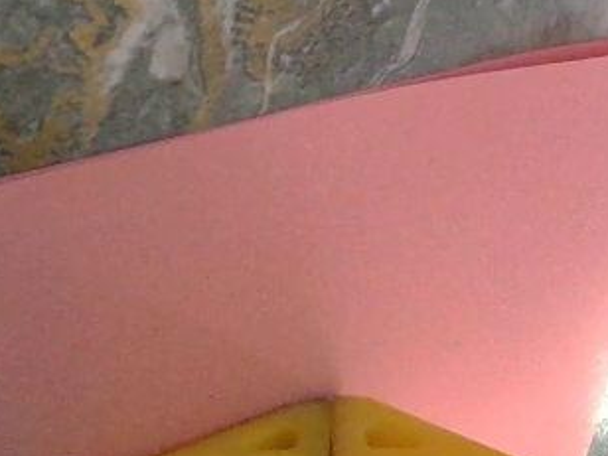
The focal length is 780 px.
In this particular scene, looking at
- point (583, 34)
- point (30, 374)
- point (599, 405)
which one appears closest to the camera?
point (30, 374)

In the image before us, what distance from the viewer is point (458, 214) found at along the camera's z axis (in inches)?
3.64

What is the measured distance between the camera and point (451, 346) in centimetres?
10.3

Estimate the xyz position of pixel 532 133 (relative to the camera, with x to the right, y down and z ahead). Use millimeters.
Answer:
(28, -12, 95)

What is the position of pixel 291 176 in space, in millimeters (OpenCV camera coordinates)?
(-1, -5, 74)

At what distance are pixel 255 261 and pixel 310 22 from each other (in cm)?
2.3

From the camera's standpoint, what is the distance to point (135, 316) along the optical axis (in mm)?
70

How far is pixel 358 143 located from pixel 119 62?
0.027m

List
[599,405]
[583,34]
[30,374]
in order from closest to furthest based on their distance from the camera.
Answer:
[30,374] < [583,34] < [599,405]

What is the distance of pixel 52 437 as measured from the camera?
0.070 m

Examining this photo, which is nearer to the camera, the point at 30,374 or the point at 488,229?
the point at 30,374

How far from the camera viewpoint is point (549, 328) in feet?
0.388

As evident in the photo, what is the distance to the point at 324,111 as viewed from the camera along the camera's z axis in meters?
0.074

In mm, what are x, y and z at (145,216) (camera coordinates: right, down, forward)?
(-13, -1, 66)

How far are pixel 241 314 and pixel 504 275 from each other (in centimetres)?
4.2

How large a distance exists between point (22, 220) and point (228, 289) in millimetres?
22

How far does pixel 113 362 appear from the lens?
7.1cm

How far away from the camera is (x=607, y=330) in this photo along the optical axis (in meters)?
0.132

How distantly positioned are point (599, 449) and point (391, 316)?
0.291ft

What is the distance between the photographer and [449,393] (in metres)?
0.108

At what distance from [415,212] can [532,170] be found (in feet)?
0.068

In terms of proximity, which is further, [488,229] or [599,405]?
[599,405]
